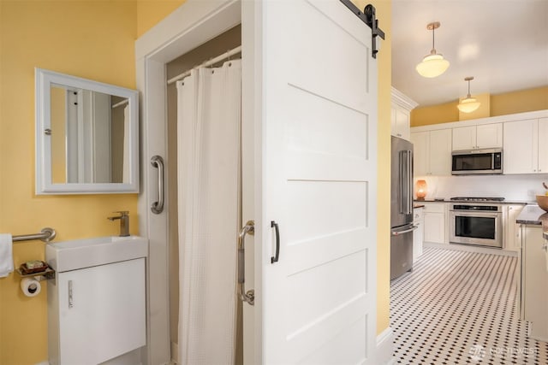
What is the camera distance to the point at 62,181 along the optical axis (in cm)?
164

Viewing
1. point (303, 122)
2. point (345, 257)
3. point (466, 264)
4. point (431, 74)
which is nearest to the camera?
point (303, 122)

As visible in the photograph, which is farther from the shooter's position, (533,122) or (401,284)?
(533,122)

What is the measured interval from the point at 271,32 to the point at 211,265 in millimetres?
1189

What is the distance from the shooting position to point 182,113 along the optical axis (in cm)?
178

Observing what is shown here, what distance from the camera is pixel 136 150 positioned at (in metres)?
1.89

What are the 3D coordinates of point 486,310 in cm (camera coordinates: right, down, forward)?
(199, 120, 279)

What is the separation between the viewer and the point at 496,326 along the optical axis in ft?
8.10

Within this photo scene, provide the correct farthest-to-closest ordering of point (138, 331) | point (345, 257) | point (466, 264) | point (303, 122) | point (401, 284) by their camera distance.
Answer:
1. point (466, 264)
2. point (401, 284)
3. point (138, 331)
4. point (345, 257)
5. point (303, 122)

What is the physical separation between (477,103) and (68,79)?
5257 mm

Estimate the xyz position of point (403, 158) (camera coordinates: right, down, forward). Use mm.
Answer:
(1619, -299, 3721)

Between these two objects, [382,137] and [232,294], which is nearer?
[232,294]

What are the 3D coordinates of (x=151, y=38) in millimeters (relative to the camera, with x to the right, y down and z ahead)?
(-755, -889, 1831)

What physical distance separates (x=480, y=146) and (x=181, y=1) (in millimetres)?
5585

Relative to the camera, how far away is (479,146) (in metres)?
5.32

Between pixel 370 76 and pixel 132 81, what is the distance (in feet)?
4.98

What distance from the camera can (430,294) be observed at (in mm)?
3268

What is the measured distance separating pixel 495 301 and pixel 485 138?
3349 millimetres

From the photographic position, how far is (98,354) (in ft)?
5.48

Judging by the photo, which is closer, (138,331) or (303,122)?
(303,122)

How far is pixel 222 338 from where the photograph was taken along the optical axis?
1.58m

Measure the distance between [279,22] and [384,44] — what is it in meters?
1.19

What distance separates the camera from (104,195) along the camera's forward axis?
188 centimetres
